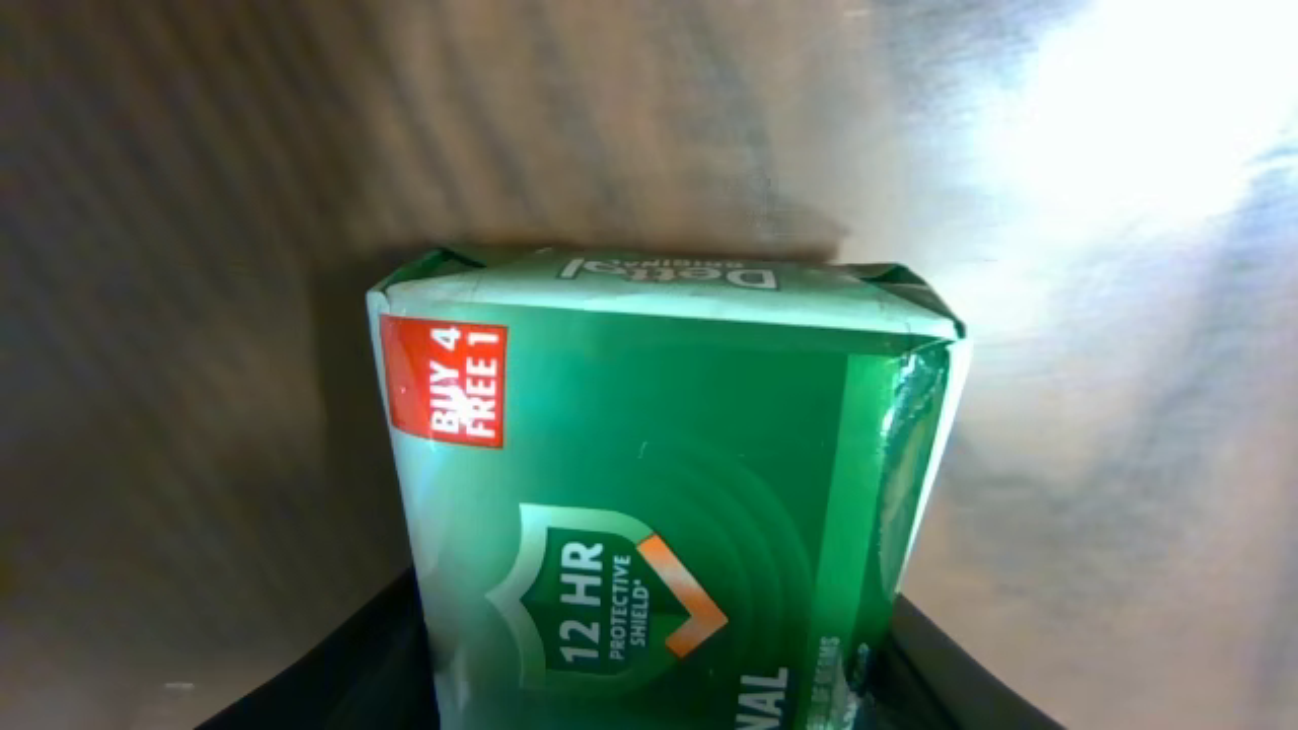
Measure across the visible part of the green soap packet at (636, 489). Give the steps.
True size ~ 5.0 cm
Edges: (402, 489), (929, 489)
Size in the image = 929 - 402 = 527 px
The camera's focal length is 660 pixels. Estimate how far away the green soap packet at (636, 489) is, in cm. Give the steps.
Distance from the camera = focal length * true size / size in the image = 660 * 5.0 / 527 = 6.3 cm
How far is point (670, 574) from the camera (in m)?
0.062
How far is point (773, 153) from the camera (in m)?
0.077
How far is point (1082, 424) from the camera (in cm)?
9.1
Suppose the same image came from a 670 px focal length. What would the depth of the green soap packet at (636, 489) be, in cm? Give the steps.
Distance from the camera = focal length * true size / size in the image = 670 * 5.0 / 527 = 6.4 cm
